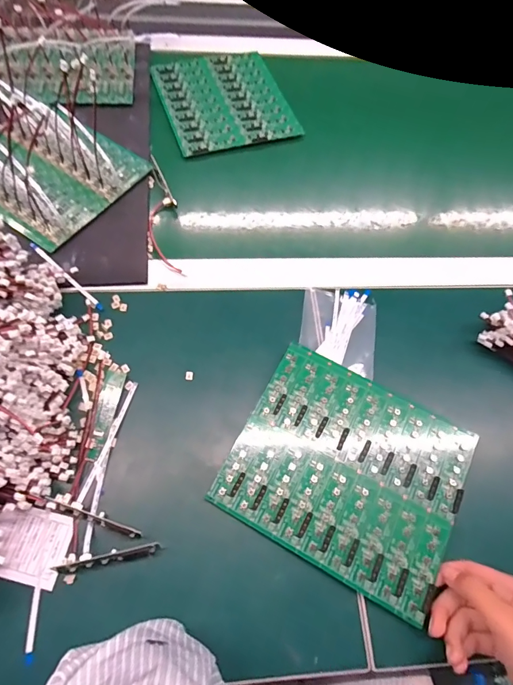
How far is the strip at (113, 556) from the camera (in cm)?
32.9
